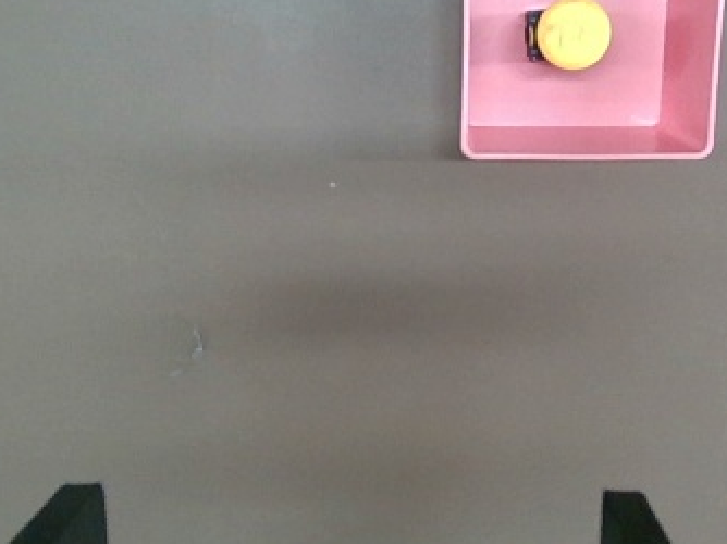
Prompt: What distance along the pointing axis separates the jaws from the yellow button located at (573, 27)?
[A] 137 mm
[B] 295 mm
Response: B

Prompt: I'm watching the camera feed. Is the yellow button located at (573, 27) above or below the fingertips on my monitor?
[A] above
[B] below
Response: A

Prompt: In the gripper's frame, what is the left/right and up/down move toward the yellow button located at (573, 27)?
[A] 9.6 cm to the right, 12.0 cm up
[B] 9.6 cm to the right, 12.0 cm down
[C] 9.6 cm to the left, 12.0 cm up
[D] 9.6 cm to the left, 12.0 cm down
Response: A

